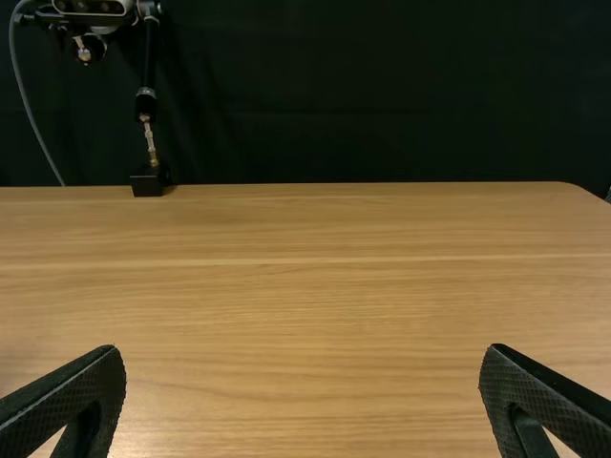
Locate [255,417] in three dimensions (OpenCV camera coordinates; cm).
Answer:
(-3.0, 12.9, 25.4)

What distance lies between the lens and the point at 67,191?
1.989 ft

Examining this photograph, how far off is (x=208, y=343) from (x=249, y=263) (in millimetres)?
121

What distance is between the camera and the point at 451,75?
66.6cm

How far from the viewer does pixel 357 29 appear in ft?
2.08

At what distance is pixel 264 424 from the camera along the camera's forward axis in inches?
9.84

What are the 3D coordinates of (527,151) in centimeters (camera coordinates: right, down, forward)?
(45.2, -15.8, 72.7)

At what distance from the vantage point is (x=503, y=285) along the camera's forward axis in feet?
1.25

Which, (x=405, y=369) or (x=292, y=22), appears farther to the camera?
(x=292, y=22)

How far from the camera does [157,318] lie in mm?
342

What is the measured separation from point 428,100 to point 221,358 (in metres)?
0.60

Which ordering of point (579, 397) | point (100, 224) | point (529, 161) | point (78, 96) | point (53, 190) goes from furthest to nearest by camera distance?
1. point (529, 161)
2. point (78, 96)
3. point (53, 190)
4. point (100, 224)
5. point (579, 397)

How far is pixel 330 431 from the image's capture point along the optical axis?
245 mm

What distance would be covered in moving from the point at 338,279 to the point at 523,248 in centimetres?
23.7

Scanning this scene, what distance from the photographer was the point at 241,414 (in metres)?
0.26

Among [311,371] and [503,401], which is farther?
[311,371]

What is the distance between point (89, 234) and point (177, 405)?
1.017 ft

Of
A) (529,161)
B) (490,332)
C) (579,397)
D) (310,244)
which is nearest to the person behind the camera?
(579,397)

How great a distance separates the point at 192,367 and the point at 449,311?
0.23m

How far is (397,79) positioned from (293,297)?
494 mm

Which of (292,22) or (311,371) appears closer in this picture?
(311,371)

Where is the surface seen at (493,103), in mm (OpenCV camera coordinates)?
(362, -238, 686)

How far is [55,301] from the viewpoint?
0.36 metres
